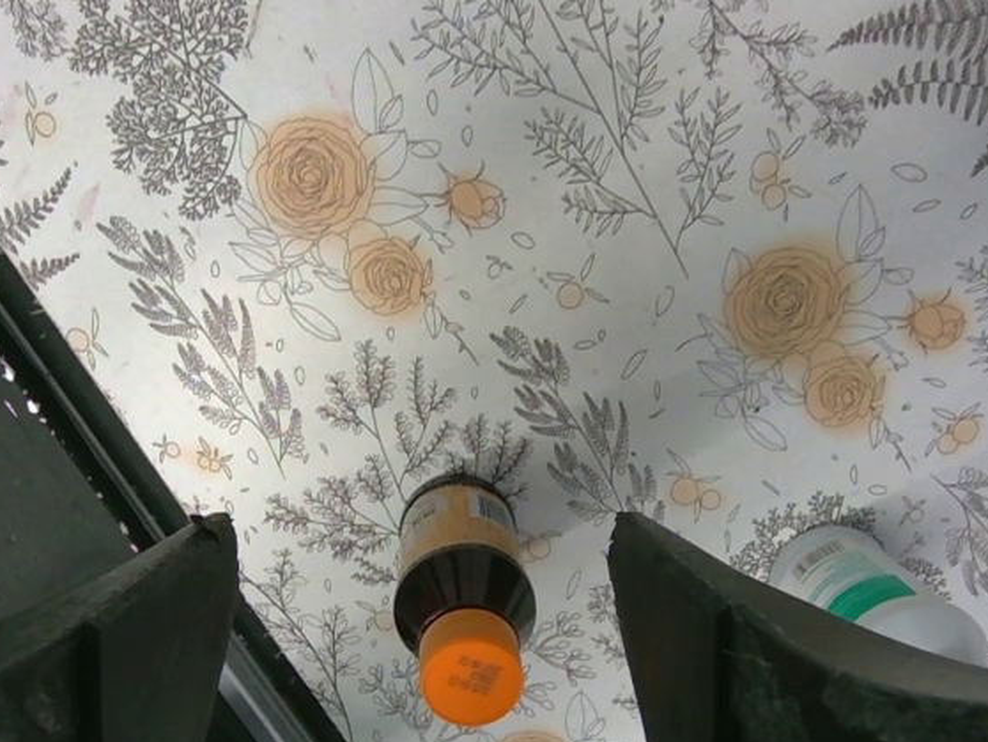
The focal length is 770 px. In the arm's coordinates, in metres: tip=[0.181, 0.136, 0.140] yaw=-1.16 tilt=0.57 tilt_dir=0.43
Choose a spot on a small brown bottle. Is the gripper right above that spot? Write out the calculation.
Small brown bottle: at (464, 597)
Where the gripper would land: (432, 372)
Offset right in the image ≈ 0.010 m
Offset up in the image ≈ -0.049 m
Image right, in the arm's axes = (cos(yaw), sin(yaw)) = (cos(-1.16), sin(-1.16)) = (0.399, -0.917)
Image up, in the arm's axes = (-sin(yaw), cos(yaw)) = (0.917, 0.399)
Move = offset right · image right + offset up · image up = 0.010 · (0.399, -0.917) + (-0.049) · (0.917, 0.399) = (-0.041, -0.029) m
Goal = tip + move = (0.181, 0.136) + (-0.041, -0.029) = (0.140, 0.107) m
Distance to move = √((-0.041)² + (-0.029)²) = 0.050 m
Lined up (within 0.02 m)? 0.050 ≥ 0.02, so no
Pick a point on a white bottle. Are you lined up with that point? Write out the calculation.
White bottle: at (834, 571)
Where the gripper would land: (432, 372)
Offset right in the image ≈ 0.145 m
Offset up in the image ≈ -0.068 m
Image right, in the arm's axes = (cos(yaw), sin(yaw)) = (cos(-1.16), sin(-1.16)) = (0.399, -0.917)
Image up, in the arm's axes = (-sin(yaw), cos(yaw)) = (0.917, 0.399)
Move = offset right · image right + offset up · image up = 0.145 · (0.399, -0.917) + (-0.068) · (0.917, 0.399) = (-0.005, -0.160) m
Goal = tip + move = (0.181, 0.136) + (-0.005, -0.160) = (0.176, -0.024) m
Distance to move = √((-0.005)² + (-0.160)²) = 0.160 m
Lined up (within 0.02 m)? 0.160 ≥ 0.02, so no
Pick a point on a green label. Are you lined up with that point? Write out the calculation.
Green label: at (880, 588)
Where the gripper would land: (432, 372)
Offset right in the image ≈ 0.150 m
Offset up in the image ≈ -0.064 m
Image right, in the arm's axes = (cos(yaw), sin(yaw)) = (cos(-1.16), sin(-1.16)) = (0.399, -0.917)
Image up, in the arm's axes = (-sin(yaw), cos(yaw)) = (0.917, 0.399)
Move = offset right · image right + offset up · image up = 0.150 · (0.399, -0.917) + (-0.064) · (0.917, 0.399) = (0.001, -0.163) m
Goal = tip + move = (0.181, 0.136) + (0.001, -0.163) = (0.182, -0.027) m
Distance to move = √(0.001² + (-0.163)²) = 0.163 m
Lined up (within 0.02 m)? 0.163 ≥ 0.02, so no
